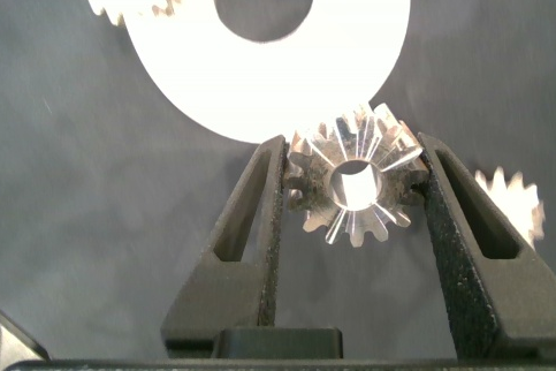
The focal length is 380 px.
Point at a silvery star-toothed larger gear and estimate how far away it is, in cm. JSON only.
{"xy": [353, 198], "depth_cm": 11.0}
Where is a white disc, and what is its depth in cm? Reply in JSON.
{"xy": [254, 89], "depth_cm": 19.1}
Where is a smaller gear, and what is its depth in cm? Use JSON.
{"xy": [515, 198], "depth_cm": 18.2}
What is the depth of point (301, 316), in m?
0.231
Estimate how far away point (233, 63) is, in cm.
18.8
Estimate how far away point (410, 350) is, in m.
0.236
